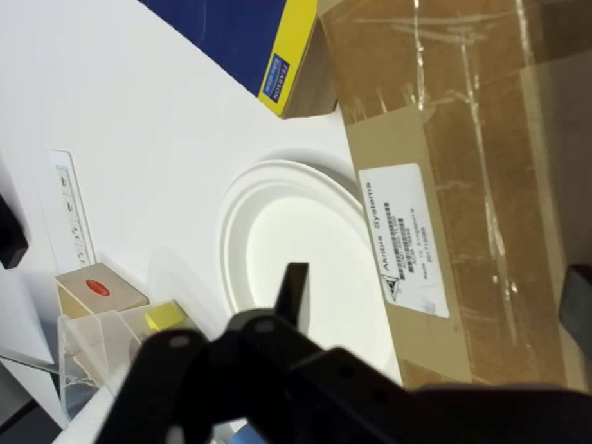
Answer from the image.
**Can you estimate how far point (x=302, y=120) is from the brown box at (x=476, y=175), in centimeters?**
18.2

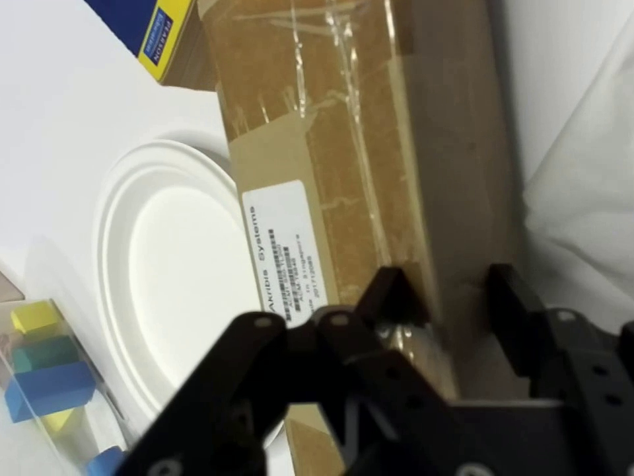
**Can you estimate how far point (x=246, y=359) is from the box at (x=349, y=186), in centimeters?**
7.7

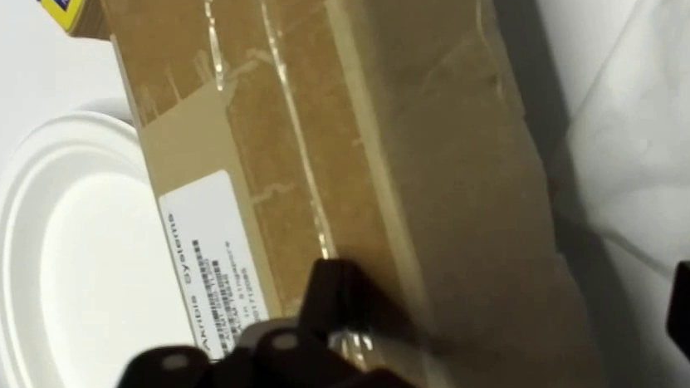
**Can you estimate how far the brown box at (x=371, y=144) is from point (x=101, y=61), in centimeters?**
21.6

